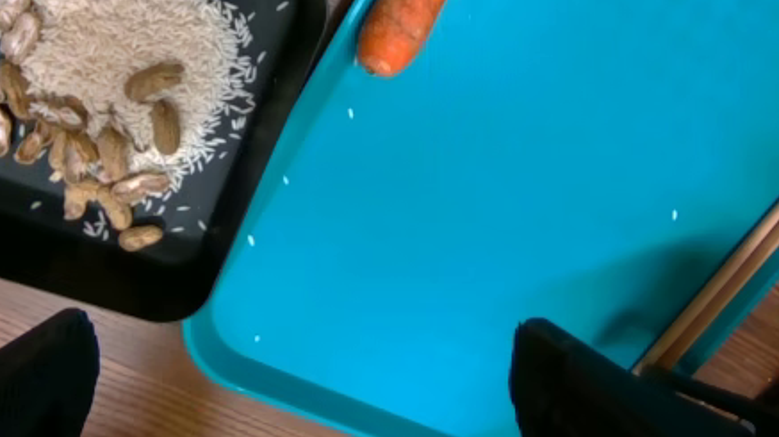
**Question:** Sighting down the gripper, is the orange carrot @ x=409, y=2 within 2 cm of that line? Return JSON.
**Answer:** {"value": false}

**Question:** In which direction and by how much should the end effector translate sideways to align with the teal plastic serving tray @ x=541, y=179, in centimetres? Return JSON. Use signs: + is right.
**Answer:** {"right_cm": 12.9}

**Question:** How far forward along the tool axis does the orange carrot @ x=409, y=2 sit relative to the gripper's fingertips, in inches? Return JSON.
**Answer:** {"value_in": 7.3}

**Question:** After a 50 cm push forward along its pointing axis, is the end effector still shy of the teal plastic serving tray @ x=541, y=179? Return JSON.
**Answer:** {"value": false}

